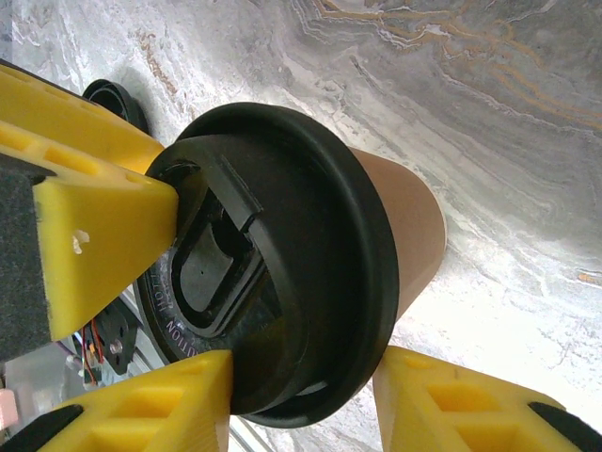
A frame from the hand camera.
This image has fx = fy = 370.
Out of the round black plastic lid at 283,188 and the spot at 583,308, closest to the camera is the round black plastic lid at 283,188.
The picture puts the spot at 83,199 at a depth of 6.7 cm.
From the lens, the spot at 271,50 is about 20.3 cm away.
The depth of the spot at 389,55 is 16.2 cm.
Of the spot at 470,166 and the spot at 193,382, the more remote from the camera is the spot at 470,166.
